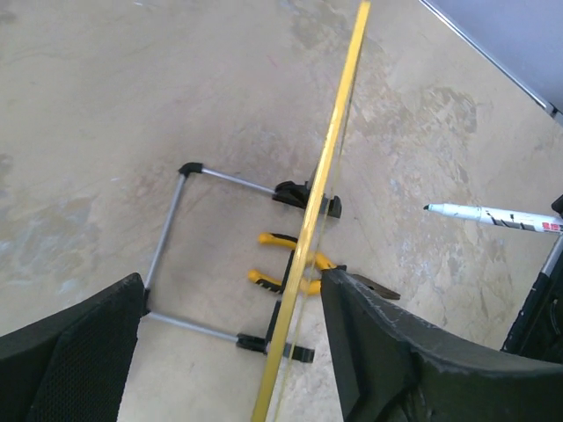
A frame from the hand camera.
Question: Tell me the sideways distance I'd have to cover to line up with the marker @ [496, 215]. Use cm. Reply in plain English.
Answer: To be in line with the marker @ [496, 215], the fingertips should slide 14.8cm to the right.

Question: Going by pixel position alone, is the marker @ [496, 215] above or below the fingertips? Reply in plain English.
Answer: In the picture, the marker @ [496, 215] is above the fingertips.

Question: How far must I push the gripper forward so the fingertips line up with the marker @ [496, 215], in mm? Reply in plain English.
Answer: Along where the gripper points, the separation between its tips and the marker @ [496, 215] is 66mm.

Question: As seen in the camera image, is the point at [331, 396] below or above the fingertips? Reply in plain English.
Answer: In the camera image, the point at [331, 396] is below the fingertips.

